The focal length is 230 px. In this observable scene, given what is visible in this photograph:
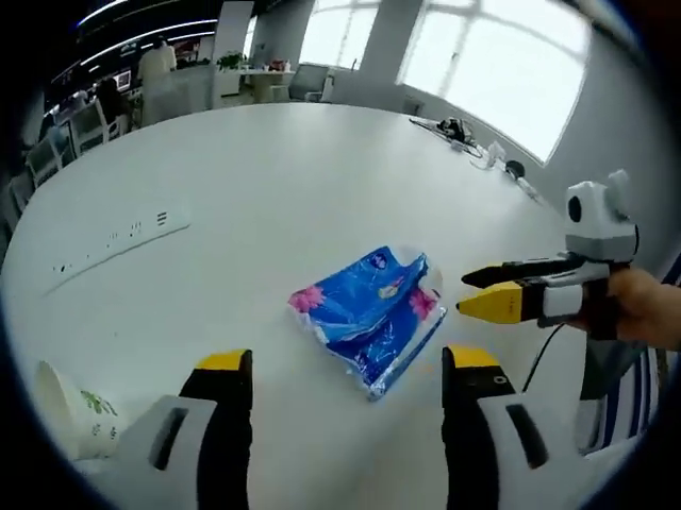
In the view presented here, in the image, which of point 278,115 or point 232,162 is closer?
point 232,162

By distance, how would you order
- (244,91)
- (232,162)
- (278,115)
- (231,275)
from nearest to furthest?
(231,275), (232,162), (278,115), (244,91)

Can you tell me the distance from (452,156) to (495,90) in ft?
5.045

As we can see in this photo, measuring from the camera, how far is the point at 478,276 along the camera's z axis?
0.681 ft

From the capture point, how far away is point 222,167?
311mm

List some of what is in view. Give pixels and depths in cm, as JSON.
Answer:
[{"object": "table", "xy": [266, 181], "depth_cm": 30.6}, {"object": "tissue pack", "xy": [372, 313], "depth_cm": 17.2}]

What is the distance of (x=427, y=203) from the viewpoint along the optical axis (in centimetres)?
37.3

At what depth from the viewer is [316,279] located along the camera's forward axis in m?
0.214

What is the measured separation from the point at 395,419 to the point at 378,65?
9.813 feet

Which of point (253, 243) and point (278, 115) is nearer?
point (253, 243)

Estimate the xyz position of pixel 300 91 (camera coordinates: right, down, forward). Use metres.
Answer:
(-0.577, -1.979, 2.209)

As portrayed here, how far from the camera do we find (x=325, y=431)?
0.123 m

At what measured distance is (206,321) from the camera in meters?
0.156

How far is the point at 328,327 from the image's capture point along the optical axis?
0.152 m

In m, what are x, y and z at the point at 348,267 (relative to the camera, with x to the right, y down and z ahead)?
(0.001, 0.015, 0.222)

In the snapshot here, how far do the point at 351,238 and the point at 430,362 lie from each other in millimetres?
163

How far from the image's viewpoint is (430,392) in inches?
6.25

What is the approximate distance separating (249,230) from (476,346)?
11.14 inches
